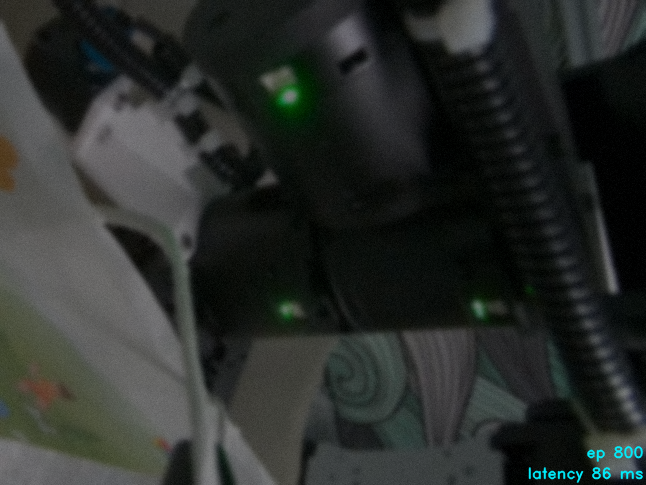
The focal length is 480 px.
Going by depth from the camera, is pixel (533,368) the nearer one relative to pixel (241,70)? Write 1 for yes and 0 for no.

0

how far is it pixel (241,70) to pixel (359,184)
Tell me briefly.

Pixel (359,184) lies at a distance from pixel (241,70) of about 1.5in.

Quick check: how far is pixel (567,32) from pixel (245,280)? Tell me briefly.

Pixel (567,32) and pixel (245,280) sit about 22.1in from each other.

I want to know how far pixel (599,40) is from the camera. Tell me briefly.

In this image, the depth of pixel (599,40) is roughly 23.3in.

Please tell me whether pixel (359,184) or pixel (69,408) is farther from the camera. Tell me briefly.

Ranking pixel (359,184) and pixel (69,408) by depth, the farther comes out as pixel (69,408).

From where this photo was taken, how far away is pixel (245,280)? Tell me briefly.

Pixel (245,280) is at a depth of 6.7in.

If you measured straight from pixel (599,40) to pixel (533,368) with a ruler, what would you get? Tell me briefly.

In the real scene, pixel (599,40) and pixel (533,368) are separated by 15.5in, point to point.

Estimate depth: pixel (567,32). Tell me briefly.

Relative to the camera, pixel (567,32) sits at a depth of 23.5in.

